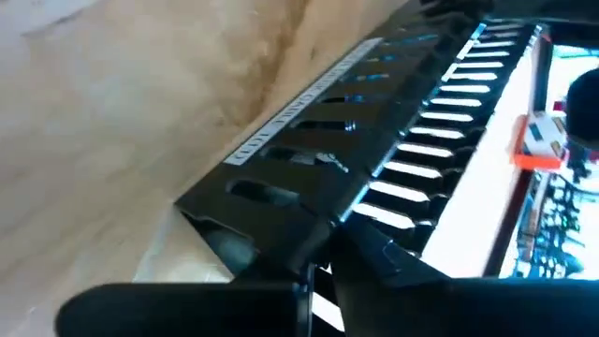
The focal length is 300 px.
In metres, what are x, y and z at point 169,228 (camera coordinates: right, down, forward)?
(-0.032, 0.015, 0.075)

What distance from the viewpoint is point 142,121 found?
67mm

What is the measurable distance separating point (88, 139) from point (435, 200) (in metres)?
0.103

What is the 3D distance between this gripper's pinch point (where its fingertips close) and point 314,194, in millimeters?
30

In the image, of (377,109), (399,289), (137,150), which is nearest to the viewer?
(399,289)

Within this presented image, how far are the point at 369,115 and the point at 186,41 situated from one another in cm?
5.7

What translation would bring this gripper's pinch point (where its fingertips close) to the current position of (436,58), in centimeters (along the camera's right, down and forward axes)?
(4.1, -6.0, 0.4)

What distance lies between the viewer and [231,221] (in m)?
0.073

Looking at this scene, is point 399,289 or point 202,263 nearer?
point 399,289

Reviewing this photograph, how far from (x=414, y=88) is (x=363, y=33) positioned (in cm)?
3.7

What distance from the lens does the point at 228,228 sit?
0.072 m

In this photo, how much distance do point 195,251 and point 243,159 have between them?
0.092ft

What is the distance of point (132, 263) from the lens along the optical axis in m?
0.070

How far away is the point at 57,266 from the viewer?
0.202ft

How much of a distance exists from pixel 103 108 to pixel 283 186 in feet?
0.148

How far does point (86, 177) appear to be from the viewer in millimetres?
62

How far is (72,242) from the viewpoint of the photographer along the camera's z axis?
0.205 feet

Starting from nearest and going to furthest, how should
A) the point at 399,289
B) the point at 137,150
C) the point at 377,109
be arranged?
the point at 399,289
the point at 137,150
the point at 377,109

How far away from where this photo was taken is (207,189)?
0.263 ft

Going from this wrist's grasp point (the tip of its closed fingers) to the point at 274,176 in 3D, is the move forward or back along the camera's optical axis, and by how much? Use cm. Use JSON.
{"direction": "back", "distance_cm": 2.3}

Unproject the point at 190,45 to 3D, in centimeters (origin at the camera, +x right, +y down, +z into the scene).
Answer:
(-2.6, -2.9, 7.1)

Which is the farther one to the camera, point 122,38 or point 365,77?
point 365,77

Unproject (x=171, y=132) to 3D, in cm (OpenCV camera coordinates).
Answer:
(-3.0, -0.9, 7.3)

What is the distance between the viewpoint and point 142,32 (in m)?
0.064

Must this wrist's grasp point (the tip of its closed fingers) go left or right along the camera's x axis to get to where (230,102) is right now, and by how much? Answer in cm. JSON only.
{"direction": "left", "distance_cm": 2.9}

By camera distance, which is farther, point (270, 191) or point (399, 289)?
point (270, 191)

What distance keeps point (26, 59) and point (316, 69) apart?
3.09 inches
